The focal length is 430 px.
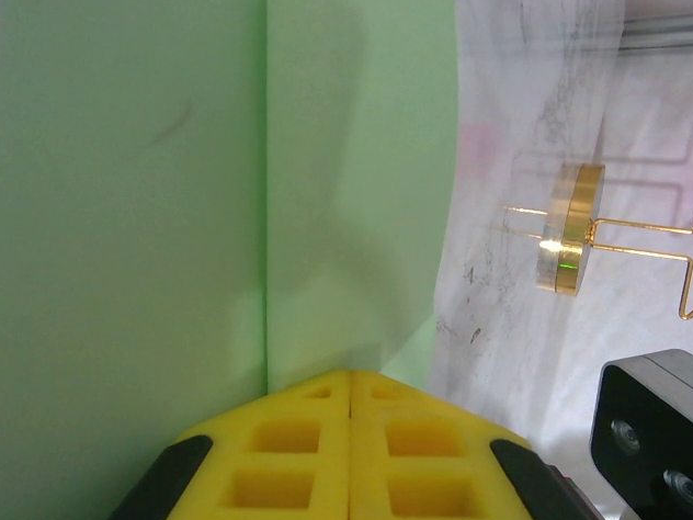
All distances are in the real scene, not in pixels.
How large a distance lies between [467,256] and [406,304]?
0.08 metres

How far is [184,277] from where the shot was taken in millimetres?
61

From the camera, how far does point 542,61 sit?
216mm

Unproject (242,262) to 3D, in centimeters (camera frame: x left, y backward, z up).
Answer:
(1.7, -7.0, 0.0)

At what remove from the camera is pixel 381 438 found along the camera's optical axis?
0.06 m

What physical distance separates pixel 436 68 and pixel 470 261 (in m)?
0.11

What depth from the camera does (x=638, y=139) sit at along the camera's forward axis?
0.58m

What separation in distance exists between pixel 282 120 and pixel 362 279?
0.116 ft

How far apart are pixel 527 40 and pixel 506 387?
0.805 feet

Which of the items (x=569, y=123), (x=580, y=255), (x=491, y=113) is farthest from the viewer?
(x=580, y=255)

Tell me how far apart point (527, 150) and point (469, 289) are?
0.09 meters

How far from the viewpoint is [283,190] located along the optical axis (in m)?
0.07

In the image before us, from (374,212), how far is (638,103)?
0.67 meters

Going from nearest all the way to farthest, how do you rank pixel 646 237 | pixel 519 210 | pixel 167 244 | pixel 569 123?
pixel 167 244 < pixel 519 210 < pixel 569 123 < pixel 646 237

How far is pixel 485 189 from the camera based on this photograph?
0.576 ft

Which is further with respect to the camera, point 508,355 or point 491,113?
point 508,355

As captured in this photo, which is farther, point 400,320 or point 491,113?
point 491,113

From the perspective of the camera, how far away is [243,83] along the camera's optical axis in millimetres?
63

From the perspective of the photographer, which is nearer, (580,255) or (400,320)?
(400,320)

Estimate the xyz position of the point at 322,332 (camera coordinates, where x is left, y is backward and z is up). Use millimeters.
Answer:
(5, -83, -14)

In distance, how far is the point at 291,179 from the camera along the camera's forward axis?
7.1cm

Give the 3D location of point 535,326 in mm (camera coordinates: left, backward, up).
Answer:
(-177, -400, -62)

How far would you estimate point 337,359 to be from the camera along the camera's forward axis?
0.09 metres
